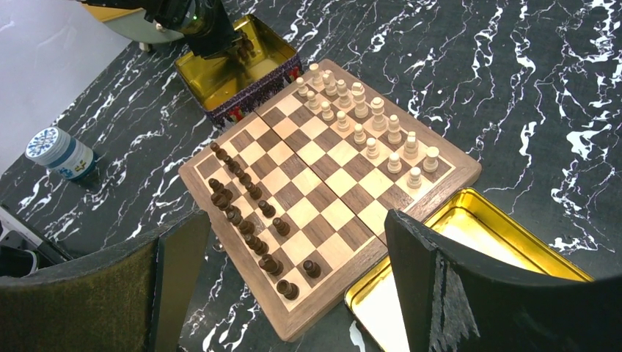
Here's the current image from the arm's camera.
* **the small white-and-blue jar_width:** 6 cm
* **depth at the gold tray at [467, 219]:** 34 cm
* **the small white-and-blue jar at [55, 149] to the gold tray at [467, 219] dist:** 60 cm
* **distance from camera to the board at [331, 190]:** 38 cm
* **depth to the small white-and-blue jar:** 50 cm
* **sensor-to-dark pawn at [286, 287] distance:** 31 cm
